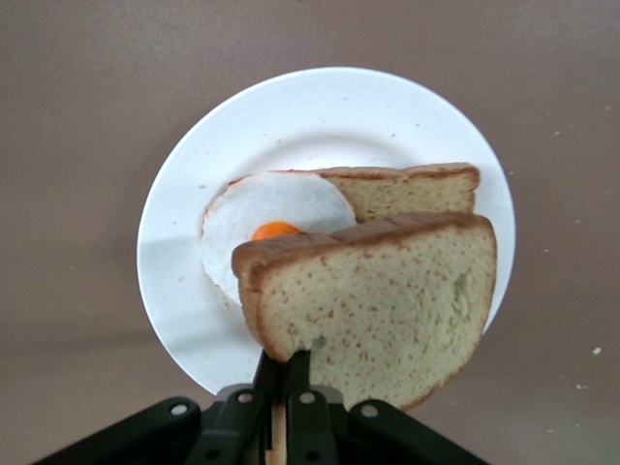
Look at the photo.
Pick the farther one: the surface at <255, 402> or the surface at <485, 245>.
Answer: the surface at <485, 245>
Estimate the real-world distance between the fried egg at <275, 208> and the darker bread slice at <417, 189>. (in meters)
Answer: 0.079 metres
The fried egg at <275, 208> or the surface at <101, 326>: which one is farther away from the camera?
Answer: the surface at <101, 326>
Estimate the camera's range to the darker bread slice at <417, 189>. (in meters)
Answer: 0.208 metres
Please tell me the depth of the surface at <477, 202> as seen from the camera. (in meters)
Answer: 0.226 metres
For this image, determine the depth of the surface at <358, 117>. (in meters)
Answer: 0.206 metres
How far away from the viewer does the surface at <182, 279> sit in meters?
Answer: 0.225 metres
